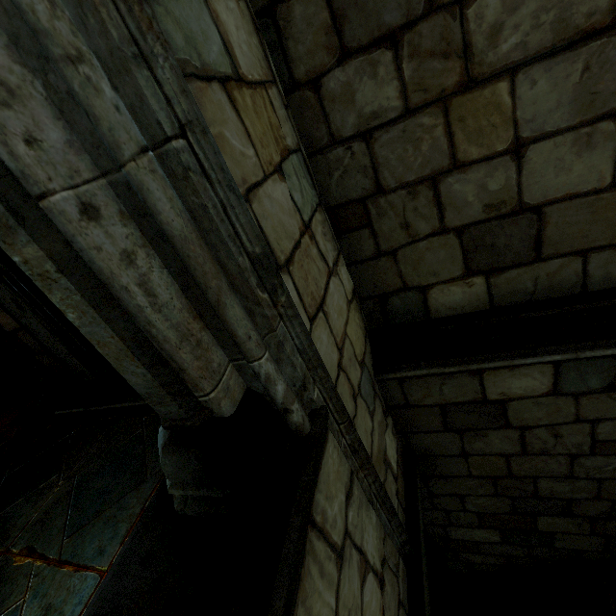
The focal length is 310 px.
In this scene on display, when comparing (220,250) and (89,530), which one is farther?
(89,530)

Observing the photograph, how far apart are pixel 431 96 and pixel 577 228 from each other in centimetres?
119

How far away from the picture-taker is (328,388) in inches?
55.6

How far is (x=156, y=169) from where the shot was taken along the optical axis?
792 mm

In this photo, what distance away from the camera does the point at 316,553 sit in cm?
113

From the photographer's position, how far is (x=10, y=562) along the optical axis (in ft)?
7.69

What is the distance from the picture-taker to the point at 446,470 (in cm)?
298

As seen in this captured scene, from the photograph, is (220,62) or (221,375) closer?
(221,375)

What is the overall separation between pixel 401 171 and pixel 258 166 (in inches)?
39.8

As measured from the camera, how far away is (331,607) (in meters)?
1.13

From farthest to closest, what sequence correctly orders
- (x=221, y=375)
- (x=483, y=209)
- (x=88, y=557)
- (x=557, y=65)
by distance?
(x=88, y=557)
(x=483, y=209)
(x=557, y=65)
(x=221, y=375)

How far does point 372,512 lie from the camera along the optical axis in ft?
5.82

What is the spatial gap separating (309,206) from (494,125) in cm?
109

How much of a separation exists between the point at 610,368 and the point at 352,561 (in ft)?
6.51

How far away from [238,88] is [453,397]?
244 cm

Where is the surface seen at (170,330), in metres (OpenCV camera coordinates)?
(-0.41, 0.07, 0.93)

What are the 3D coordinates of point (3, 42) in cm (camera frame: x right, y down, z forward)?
(-66, -58, 67)

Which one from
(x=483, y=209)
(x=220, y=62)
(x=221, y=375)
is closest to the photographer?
(x=221, y=375)

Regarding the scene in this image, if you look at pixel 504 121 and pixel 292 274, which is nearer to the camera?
pixel 292 274

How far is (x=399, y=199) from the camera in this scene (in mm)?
1994

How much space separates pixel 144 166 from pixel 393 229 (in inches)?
66.3

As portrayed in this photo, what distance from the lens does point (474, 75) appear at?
5.17ft

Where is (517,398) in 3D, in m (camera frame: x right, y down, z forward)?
(1.55, 0.67, 2.28)
